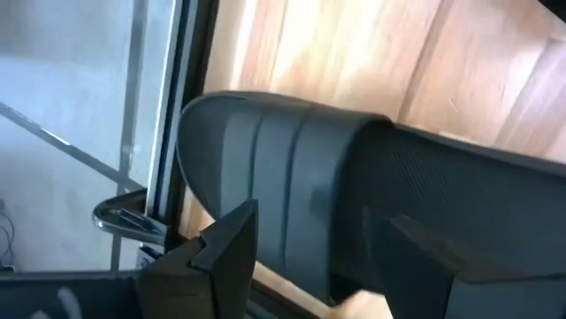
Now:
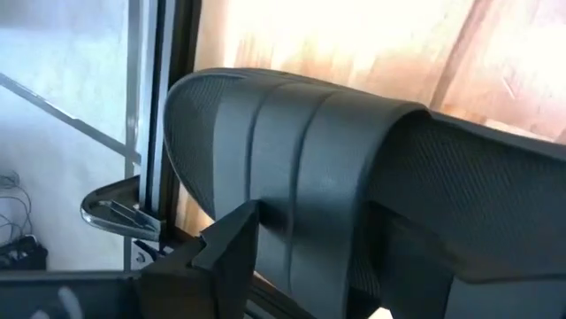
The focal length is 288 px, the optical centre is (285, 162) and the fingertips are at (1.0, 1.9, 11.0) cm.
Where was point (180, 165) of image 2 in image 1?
[191, 173]
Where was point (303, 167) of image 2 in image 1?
[295, 169]
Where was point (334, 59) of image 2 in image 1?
[321, 84]
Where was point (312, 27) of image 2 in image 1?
[303, 58]
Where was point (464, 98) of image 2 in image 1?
[423, 115]
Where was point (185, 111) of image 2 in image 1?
[197, 126]
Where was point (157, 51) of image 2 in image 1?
[174, 75]
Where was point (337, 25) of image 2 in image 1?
[323, 57]
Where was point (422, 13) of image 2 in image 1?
[387, 49]
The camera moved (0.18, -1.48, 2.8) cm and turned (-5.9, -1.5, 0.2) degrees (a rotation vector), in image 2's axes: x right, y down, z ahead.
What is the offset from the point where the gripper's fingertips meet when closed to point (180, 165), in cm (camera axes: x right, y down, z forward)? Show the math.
In image 1: (191, 173)
Lens distortion: small
With the camera's turn undone = (191, 173) rotated by (5.9, 1.5, -0.2) degrees = (199, 144)
Shift in y = 144 − 165 = -21 px
Pixels from centre = 144 − 162 = -18 px
Depth = (focal length × move down − pixels from centre × move ahead) ÷ shift = (288 × (-1.48) − (-18) × 2.8) ÷ (-21) = (-426.24 − (-50.4)) ÷ (-21) = -375.84 ÷ (-21) = 17.9 cm
Right of the camera = (x − centre x) × depth ÷ focal length = (180 − 285) × 17.9 ÷ 288 = -6.5 cm
Down from the camera = (y − centre y) × depth ÷ focal length = (165 − 162) × 17.9 ÷ 288 = 0.2 cm
Offset = (right, down, depth) − fingertips = (-6.5, 0.2, 17.9) − (1.0, 1.9, 11.0) = (-7.5, -1.7, 6.9) cm
Would closing now pinch that exact spot? no
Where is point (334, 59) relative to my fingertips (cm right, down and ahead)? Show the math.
In image 1: (321, 84)
Lens distortion: small
With the camera's turn undone = (321, 84) rotated by (5.9, 1.5, -0.2) degrees = (330, 51)
Shift in y = 51 − 59 = -8 px, too small to triangulate
Depth ≈ 14.4 cm
Right of the camera = (x − centre x) × depth ÷ focal length = (334 − 285) × 14.4 ÷ 288 = 2.5 cm
Down from the camera = (y − centre y) × depth ÷ focal length = (59 − 162) × 14.4 ÷ 288 = -5.2 cm
Offset = (right, down, depth) − fingertips = (2.5, -5.2, 14.4) − (1.0, 1.9, 11.0) = (1.5, -7.1, 3.4) cm
Would closing now pinch that exact spot? no
